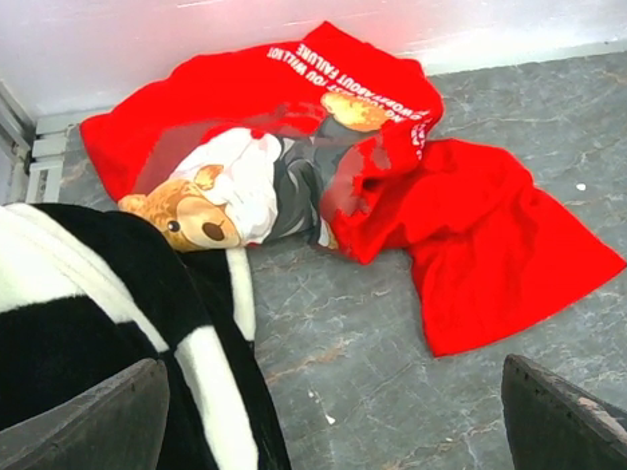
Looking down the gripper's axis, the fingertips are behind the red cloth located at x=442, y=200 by 0.260 meters.
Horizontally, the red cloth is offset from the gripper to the right.
